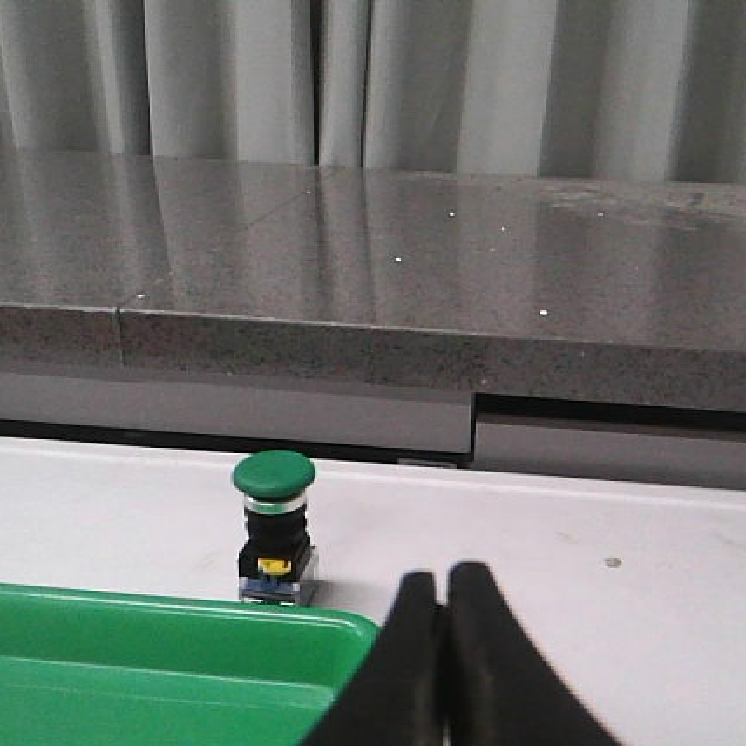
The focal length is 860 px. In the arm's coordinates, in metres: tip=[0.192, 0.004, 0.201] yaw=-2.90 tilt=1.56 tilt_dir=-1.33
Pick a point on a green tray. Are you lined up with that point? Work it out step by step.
Green tray: at (49, 710)
Where the gripper would land if lowered straight down: below the image
Gap right in the image ≈ -0.159 m
Gap up in the image ≈ 0.191 m
Image right, in the arm's axes = (cos(yaw), sin(yaw)) = (cos(-2.90), sin(-2.90)) = (-0.971, -0.239)
Image up, in the arm's axes = (-sin(yaw), cos(yaw)) = (0.239, -0.971)
Move = gap right × image right + gap up × image up = -0.159 × (-0.971, -0.239) + 0.191 × (0.239, -0.971) = (0.200, -0.147) m
Goal = tip + move = (0.192, 0.004) + (0.200, -0.147) = (0.392, -0.143) m
Distance to move = √(0.200² + (-0.147)²) = 0.248 m
Lined up (within 0.02 m)? 0.248 ≥ 0.02, so no
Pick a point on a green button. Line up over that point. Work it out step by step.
Green button: at (274, 474)
Where the gripper would land if lowered straight down: below the image
Gap right in the image ≈ -0.075 m
Gap up in the image ≈ 0.259 m
Image right, in the arm's axes = (cos(yaw), sin(yaw)) = (cos(-2.90), sin(-2.90)) = (-0.971, -0.239)
Image up, in the arm's axes = (-sin(yaw), cos(yaw)) = (0.239, -0.971)
Move = gap right × image right + gap up × image up = -0.075 × (-0.971, -0.239) + 0.259 × (0.239, -0.971) = (0.135, -0.234) m
Goal = tip + move = (0.192, 0.004) + (0.135, -0.234) = (0.327, -0.230) m
Distance to move = √(0.135² + (-0.234)²) = 0.270 m
Lined up already (within 0.02 m)? 0.270 ≥ 0.02, so no
